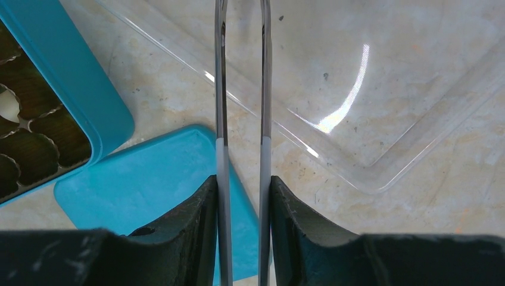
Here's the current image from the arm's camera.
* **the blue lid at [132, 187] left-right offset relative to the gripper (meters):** left 0.116
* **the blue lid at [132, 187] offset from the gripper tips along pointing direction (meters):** 0.053
